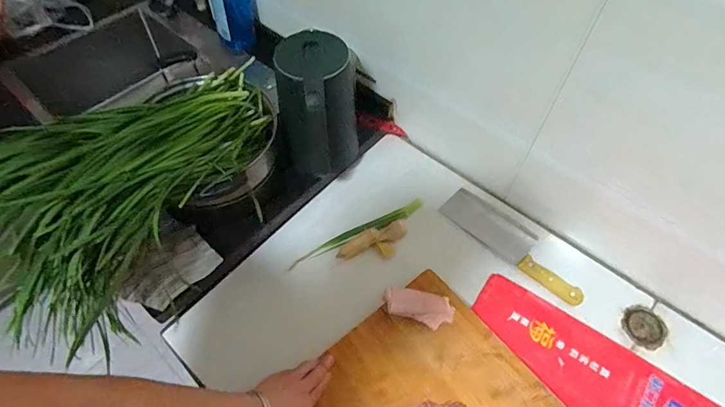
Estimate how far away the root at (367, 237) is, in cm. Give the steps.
Edges: (336, 255), (406, 234)
Physical span ~ 13.6 cm
Span in the image = sqrt((406 - 336)**2 + (255 - 234)**2) = 73 px
Focal length ~ 410 px
Distance = focal length * physical span / span in the image = 410 * 13.6 / 73 = 76.4 cm
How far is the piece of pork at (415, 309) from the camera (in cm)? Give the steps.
Edges: (383, 298), (453, 317)
Physical span ~ 11.8 cm
Span in the image = sqrt((453 - 383)**2 + (317 - 298)**2) = 73 px
Distance = focal length * physical span / span in the image = 410 * 11.8 / 73 = 66.3 cm
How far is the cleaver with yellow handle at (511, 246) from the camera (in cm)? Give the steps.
Edges: (447, 199), (584, 295)
Physical span ~ 30.8 cm
Span in the image = sqrt((584 - 447)**2 + (295 - 199)**2) = 167 px
Distance = focal length * physical span / span in the image = 410 * 30.8 / 167 = 75.6 cm
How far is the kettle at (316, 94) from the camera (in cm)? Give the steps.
Edges: (310, 29), (327, 174)
Physical span ~ 26.7 cm
Span in the image = sqrt((327 - 310)**2 + (174 - 29)**2) = 146 px
Distance = focal length * physical span / span in the image = 410 * 26.7 / 146 = 75.0 cm
